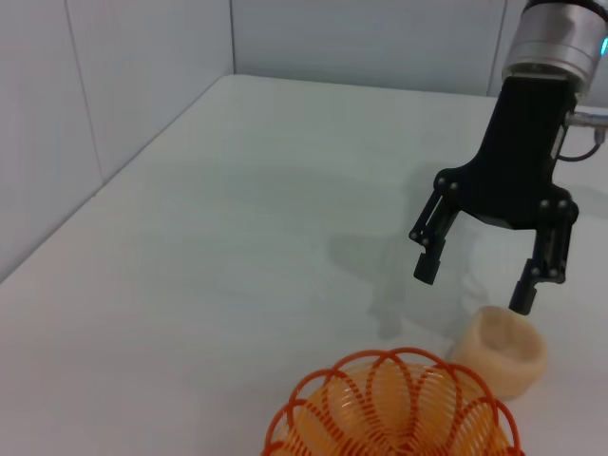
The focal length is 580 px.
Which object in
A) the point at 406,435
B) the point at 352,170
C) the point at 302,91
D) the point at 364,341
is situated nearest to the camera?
the point at 406,435

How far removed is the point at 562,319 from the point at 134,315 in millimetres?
329

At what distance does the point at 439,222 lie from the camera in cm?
37.9

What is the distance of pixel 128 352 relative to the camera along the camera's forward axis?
41.2cm

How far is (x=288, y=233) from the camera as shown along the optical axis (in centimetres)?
53.8

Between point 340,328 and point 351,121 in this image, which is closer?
point 340,328

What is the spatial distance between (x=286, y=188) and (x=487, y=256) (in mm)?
212

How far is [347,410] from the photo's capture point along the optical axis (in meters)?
0.34

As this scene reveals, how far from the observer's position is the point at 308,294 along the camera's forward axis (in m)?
0.47

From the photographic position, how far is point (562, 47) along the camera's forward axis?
35.1 cm

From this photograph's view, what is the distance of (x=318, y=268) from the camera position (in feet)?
1.63

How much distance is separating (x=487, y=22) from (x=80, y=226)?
56.9cm

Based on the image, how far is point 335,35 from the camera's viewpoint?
808 mm

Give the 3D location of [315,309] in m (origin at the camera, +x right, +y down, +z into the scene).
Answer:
(0.014, 0.062, 0.453)

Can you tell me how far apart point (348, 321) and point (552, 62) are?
22.5 centimetres

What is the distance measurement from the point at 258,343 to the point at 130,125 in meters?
0.31

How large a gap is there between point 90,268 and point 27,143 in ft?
0.37

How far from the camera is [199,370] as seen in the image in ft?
1.31

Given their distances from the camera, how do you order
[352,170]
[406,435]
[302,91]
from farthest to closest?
[302,91] → [352,170] → [406,435]

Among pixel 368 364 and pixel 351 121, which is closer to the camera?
pixel 368 364

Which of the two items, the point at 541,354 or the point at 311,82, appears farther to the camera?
the point at 311,82

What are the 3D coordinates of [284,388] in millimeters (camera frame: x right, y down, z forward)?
(-9, 106, 390)

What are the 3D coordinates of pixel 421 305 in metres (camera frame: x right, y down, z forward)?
(0.098, 0.060, 0.460)
